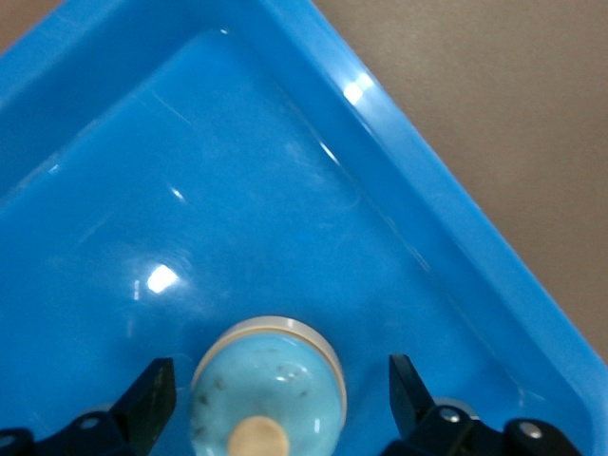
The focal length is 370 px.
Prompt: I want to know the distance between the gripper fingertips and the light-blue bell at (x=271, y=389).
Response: About 1.5 in.

